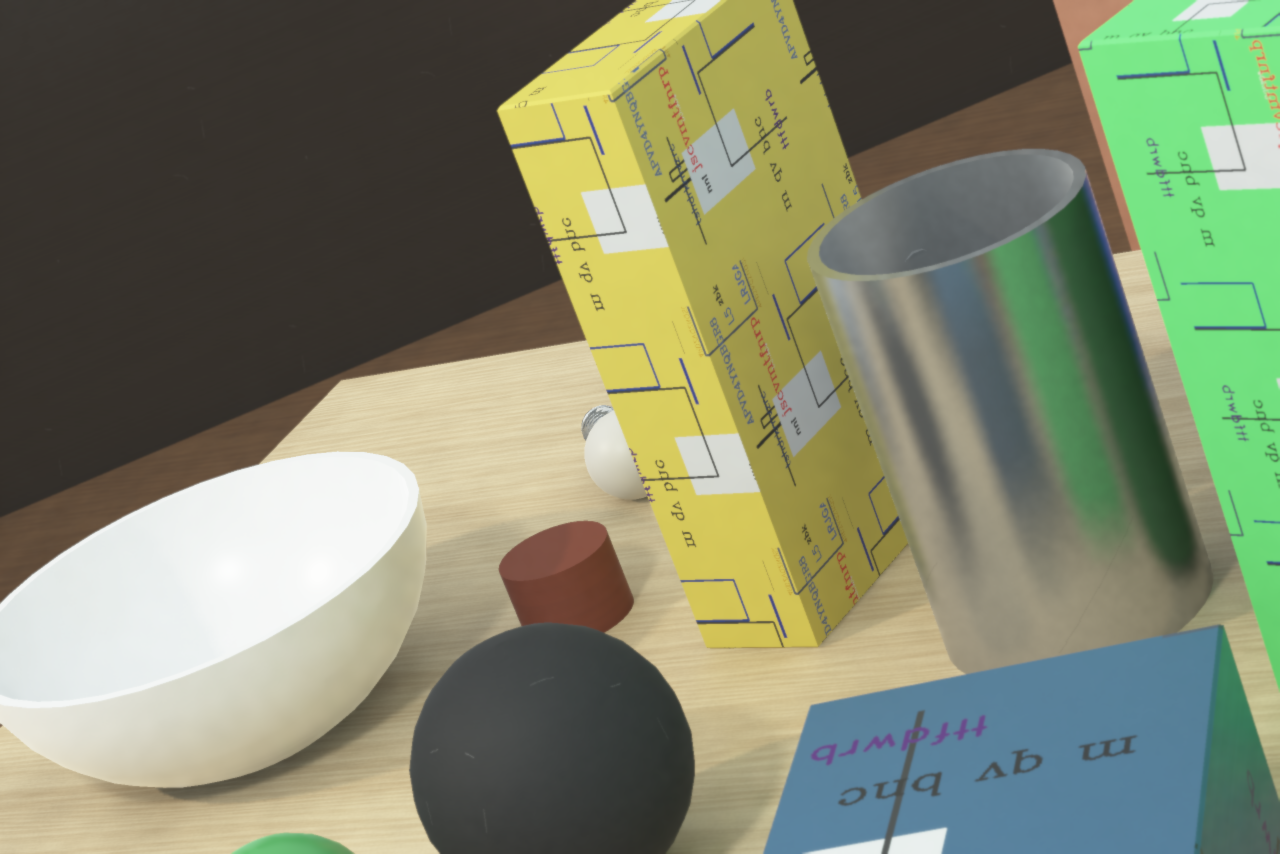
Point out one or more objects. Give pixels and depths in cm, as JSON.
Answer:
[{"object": "cylinder", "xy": [567, 577], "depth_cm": 86.3}, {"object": "ball", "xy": [552, 748], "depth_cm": 70.3}]

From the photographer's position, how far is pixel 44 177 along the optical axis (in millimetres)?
3950

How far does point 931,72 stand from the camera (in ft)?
13.696

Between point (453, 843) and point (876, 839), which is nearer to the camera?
point (876, 839)

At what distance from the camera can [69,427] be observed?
4055 mm

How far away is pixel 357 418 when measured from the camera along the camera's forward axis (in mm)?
1096

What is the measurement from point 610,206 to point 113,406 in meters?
3.350

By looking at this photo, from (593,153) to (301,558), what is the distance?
0.213 meters

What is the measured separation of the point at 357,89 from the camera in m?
4.006

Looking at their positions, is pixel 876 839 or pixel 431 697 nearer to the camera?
pixel 876 839

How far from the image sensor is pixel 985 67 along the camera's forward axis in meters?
4.190

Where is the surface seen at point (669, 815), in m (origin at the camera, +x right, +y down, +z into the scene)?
(0.007, 0.089, 0.719)

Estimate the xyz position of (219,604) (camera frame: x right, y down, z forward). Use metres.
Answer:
(-0.125, 0.053, 0.937)

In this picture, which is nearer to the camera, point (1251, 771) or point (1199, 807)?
point (1199, 807)

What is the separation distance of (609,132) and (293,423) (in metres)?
3.268

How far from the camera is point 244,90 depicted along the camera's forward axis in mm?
3974

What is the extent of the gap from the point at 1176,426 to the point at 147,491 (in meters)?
3.198

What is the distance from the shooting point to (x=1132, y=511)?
0.746 m
